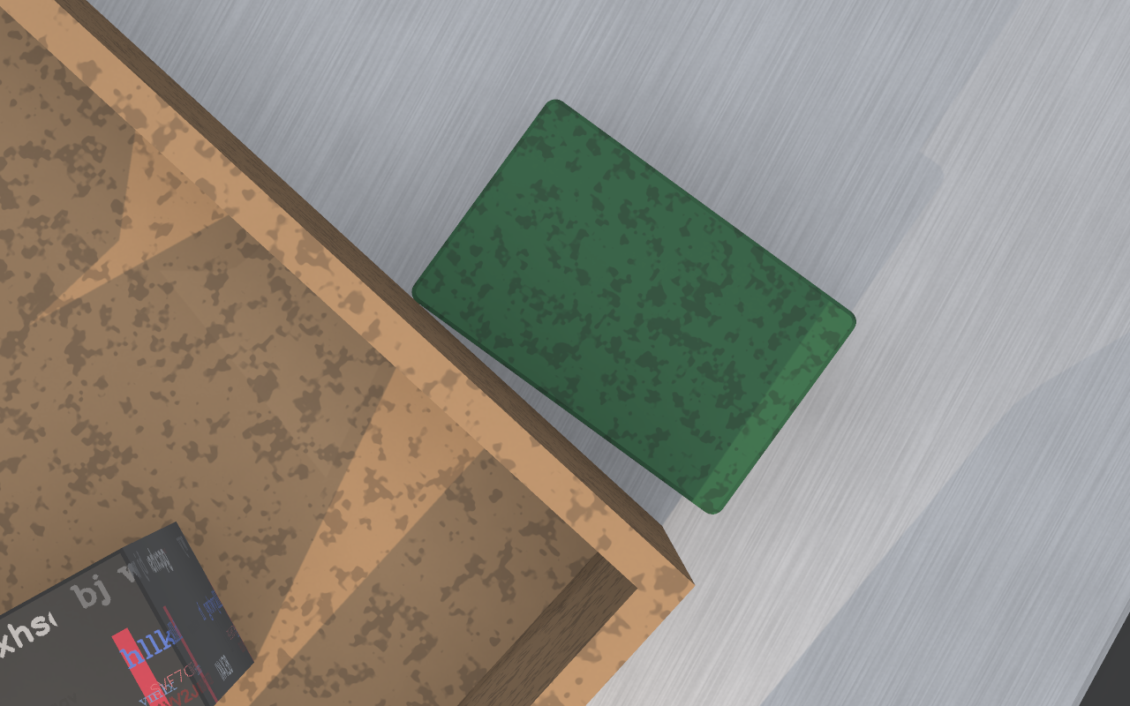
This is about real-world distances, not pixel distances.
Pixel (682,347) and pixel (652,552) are 14 cm apart.
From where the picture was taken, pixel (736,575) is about 71 cm away.
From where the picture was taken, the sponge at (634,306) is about 67 cm away.
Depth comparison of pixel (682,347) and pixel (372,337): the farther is pixel (682,347).
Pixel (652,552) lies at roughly 54 cm from the camera.
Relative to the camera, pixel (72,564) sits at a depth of 71 cm.
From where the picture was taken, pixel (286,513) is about 71 cm away.
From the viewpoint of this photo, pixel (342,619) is 71 cm away.
